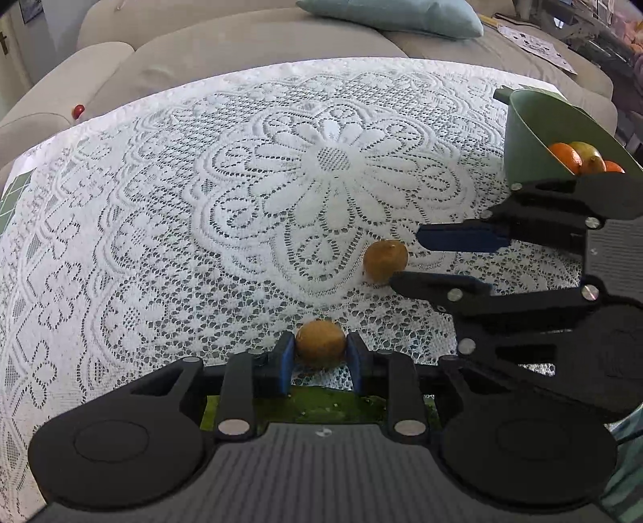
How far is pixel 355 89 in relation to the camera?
33.9cm

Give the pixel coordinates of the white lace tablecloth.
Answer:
(200,241)

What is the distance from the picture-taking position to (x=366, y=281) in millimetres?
192

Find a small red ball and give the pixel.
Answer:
[78,109]

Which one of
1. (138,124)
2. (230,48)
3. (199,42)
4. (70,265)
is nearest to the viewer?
(70,265)

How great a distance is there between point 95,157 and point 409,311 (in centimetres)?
40.2

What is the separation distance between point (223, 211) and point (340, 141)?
13.1 cm

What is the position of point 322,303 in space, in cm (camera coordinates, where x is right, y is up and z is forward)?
(0.0, -2.1, 18.4)

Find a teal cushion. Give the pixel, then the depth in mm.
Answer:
(394, 15), 499 mm

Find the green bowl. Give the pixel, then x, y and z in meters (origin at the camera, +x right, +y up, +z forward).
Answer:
(522, 148), at (0.152, 0.091, 0.178)

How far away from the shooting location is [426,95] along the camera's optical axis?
33.9 centimetres

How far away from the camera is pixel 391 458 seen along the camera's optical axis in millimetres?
49

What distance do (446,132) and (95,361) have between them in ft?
1.273

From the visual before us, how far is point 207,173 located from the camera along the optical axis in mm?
248

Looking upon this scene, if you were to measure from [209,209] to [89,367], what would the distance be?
0.506ft

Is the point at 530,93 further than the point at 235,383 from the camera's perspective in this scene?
Yes

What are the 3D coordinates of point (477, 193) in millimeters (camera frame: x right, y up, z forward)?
(138, 67, 238)

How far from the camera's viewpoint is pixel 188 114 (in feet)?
1.037

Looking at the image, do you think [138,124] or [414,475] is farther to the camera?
[138,124]

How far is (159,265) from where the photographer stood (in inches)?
7.83

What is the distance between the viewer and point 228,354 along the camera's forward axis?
164mm
